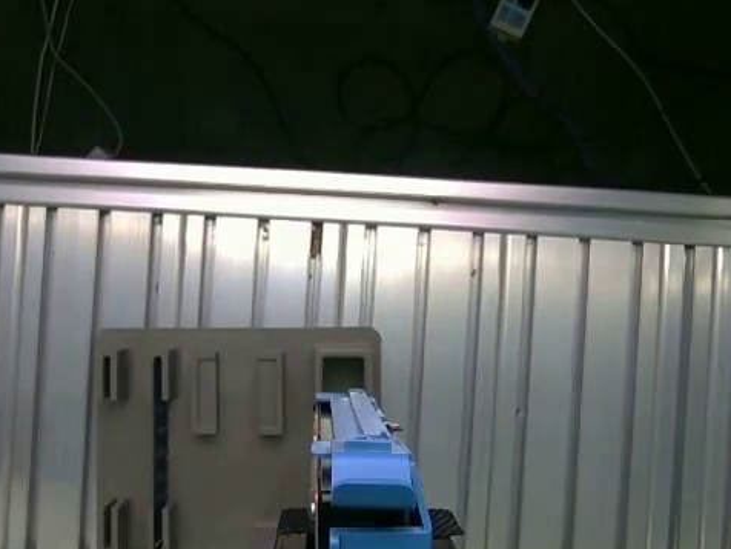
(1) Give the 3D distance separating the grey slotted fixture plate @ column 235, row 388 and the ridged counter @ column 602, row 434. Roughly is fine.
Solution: 27 cm.
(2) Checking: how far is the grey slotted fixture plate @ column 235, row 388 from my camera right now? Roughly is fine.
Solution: 43 cm.
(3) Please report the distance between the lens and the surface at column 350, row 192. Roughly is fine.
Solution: 46 cm.
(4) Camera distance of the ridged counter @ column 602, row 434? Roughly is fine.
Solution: 46 cm.
